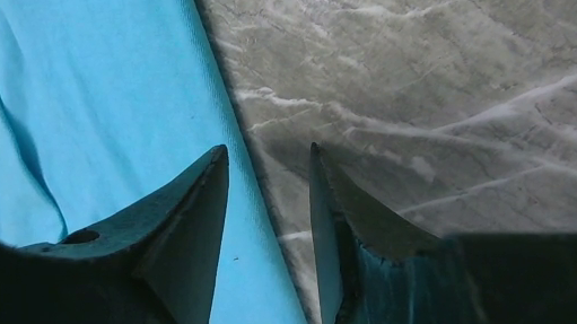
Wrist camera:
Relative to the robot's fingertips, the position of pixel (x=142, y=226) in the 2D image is lower.
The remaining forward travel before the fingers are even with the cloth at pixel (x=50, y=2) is 65 mm.
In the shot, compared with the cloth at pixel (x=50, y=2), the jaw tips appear lower.
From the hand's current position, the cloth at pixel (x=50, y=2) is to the left.
